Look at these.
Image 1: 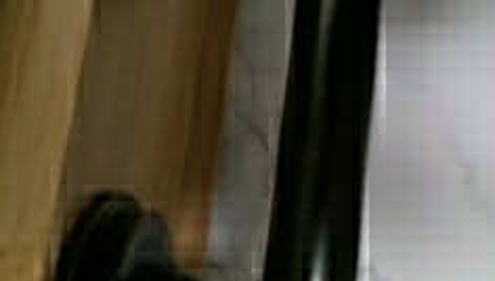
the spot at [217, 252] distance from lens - 23.9 cm
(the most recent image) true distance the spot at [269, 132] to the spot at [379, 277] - 6.7 cm
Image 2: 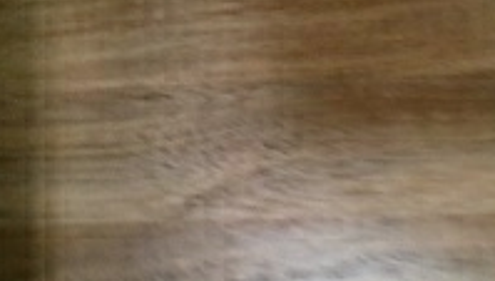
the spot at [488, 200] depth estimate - 22.3 cm
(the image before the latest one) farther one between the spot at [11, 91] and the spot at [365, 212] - The spot at [365, 212]
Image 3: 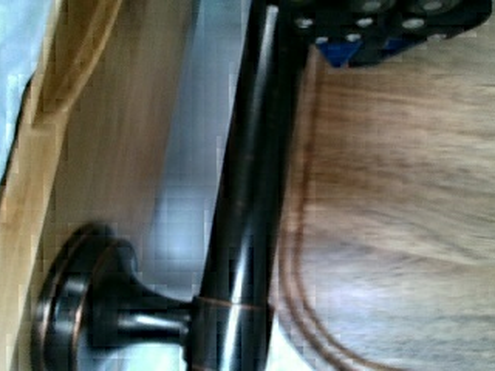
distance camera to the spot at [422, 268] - 20.6 cm
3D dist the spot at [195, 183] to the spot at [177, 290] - 4.9 cm
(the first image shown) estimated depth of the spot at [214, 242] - 24.0 cm
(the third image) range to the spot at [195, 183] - 22.2 cm
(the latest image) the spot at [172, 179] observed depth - 22.3 cm
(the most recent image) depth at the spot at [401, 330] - 20.2 cm
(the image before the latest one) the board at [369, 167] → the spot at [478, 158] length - 3.2 cm
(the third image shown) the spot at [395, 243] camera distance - 20.8 cm
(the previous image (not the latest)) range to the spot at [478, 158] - 22.4 cm
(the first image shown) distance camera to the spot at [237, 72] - 25.1 cm
